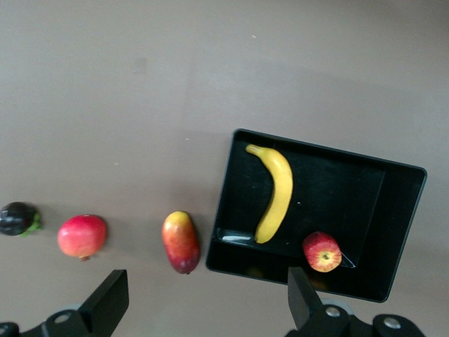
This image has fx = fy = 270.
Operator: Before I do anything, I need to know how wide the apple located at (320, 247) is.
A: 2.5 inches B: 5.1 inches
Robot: A
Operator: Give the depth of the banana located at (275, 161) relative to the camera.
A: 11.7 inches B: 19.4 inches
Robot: B
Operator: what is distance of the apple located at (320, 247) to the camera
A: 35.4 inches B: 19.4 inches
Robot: B
